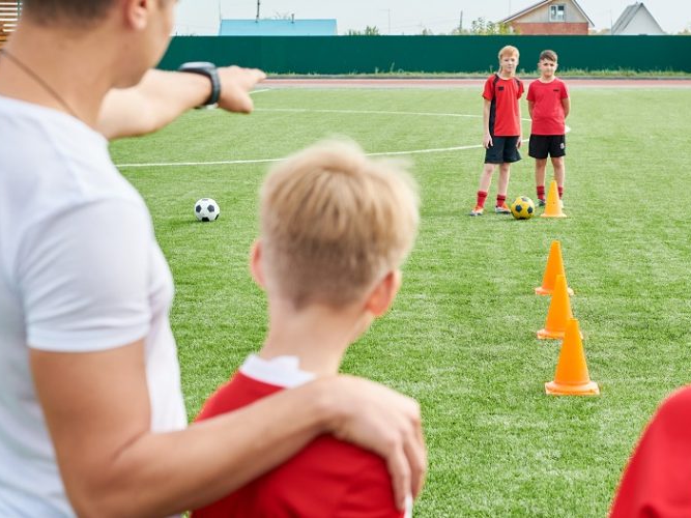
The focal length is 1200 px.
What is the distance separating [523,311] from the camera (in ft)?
25.4

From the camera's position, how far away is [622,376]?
6.25 metres

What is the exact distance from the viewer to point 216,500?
6.17ft

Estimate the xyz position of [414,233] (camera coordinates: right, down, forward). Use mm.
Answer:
(123, -45, 2124)

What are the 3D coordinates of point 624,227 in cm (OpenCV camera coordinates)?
(261, -30, 1112)

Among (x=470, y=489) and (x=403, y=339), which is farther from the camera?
(x=403, y=339)

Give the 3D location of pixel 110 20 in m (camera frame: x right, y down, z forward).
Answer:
(-0.35, -0.36, 1.82)

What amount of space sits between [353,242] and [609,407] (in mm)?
3996

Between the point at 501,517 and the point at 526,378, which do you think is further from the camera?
the point at 526,378

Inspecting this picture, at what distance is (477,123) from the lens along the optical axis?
80.0ft

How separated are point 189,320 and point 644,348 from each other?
280cm

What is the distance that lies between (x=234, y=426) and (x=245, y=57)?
2151 inches

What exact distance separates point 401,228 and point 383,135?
1968cm

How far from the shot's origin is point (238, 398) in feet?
6.52

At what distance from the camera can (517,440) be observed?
5.28 meters

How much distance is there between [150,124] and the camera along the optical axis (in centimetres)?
254

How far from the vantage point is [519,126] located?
12.8 m

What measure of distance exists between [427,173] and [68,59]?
46.2ft

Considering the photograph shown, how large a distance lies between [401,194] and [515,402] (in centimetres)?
394

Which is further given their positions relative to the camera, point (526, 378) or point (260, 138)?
point (260, 138)

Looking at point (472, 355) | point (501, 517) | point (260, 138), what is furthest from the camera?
point (260, 138)

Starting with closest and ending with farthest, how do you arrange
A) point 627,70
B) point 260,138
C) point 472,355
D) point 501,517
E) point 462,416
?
point 501,517 → point 462,416 → point 472,355 → point 260,138 → point 627,70

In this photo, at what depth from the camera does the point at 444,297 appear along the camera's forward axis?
321 inches
